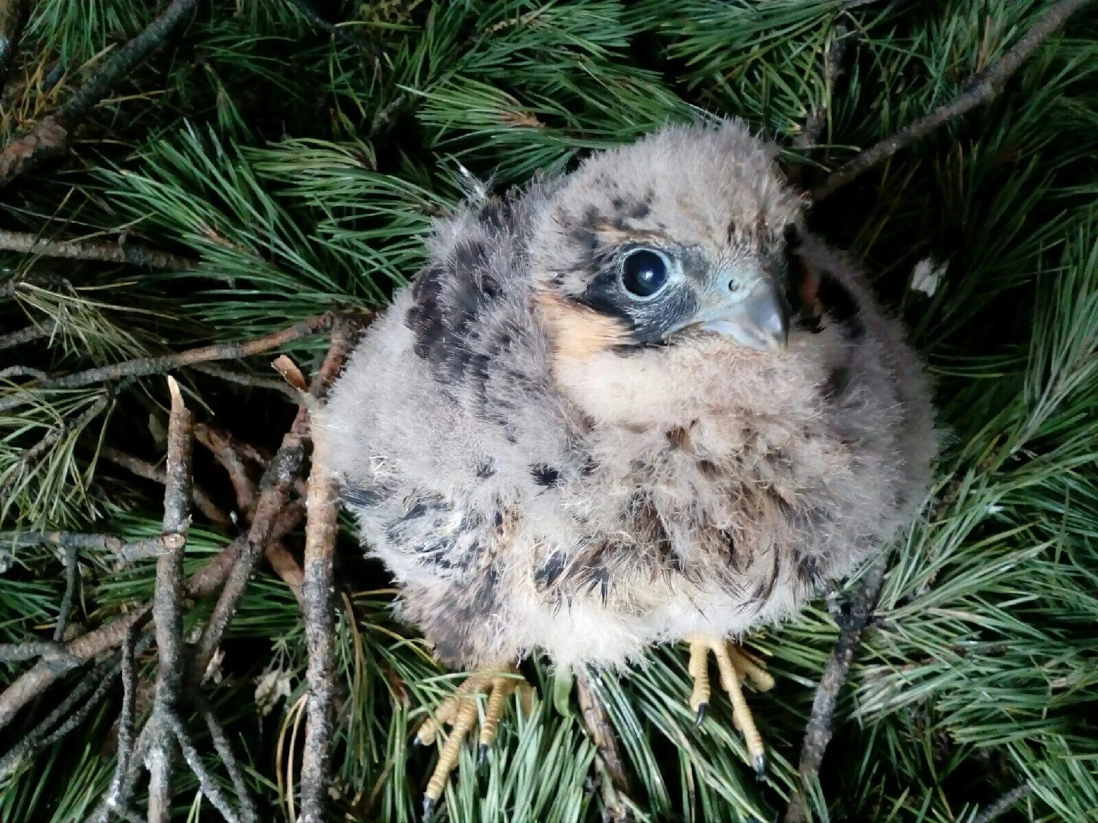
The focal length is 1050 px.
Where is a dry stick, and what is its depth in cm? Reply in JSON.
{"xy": [270, 505], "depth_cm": 26.5}
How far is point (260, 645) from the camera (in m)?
0.292
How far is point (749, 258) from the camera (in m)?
0.210
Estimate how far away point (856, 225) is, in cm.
28.2
